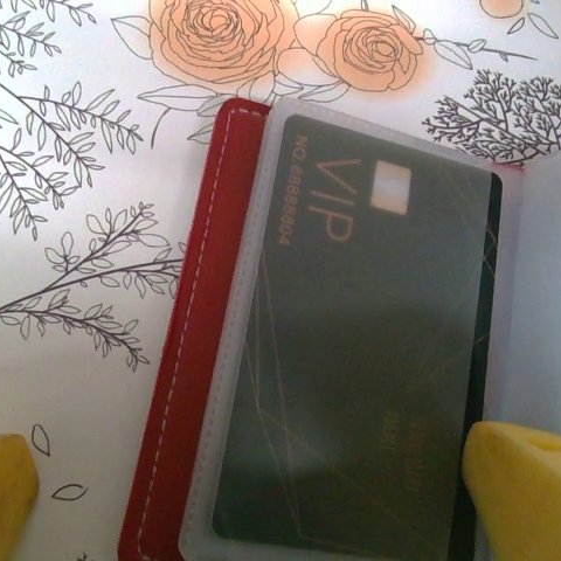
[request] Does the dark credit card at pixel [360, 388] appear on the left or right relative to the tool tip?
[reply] Should be right.
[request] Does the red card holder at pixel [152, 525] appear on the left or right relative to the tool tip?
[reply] Should be left.
